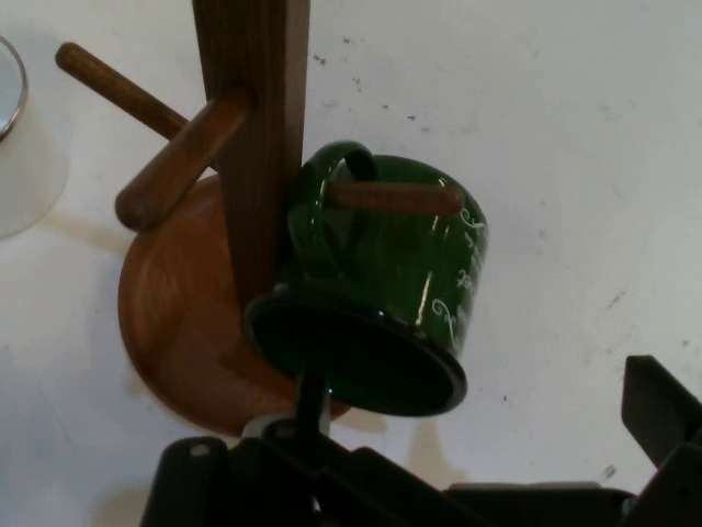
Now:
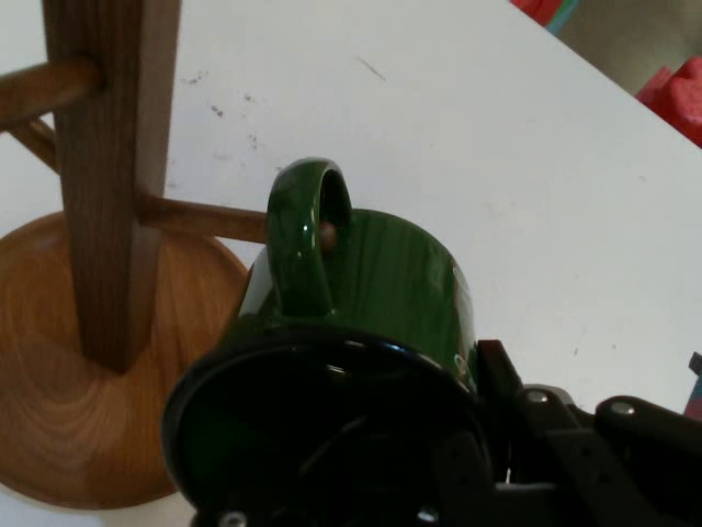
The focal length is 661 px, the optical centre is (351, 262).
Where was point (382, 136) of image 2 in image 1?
[483, 55]
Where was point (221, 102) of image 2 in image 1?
[322, 51]
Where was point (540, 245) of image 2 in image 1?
[661, 144]
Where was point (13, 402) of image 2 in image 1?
[191, 354]
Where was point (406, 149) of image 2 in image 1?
[510, 65]
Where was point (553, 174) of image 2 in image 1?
[670, 65]
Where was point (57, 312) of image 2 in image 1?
[213, 272]
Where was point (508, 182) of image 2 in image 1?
[622, 82]
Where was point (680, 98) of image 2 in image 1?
out of view
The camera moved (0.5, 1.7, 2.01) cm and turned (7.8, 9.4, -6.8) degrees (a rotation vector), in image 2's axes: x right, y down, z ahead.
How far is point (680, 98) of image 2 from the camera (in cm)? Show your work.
In image 1: out of view, so can't triangulate
Depth by eye: about 66.2 cm
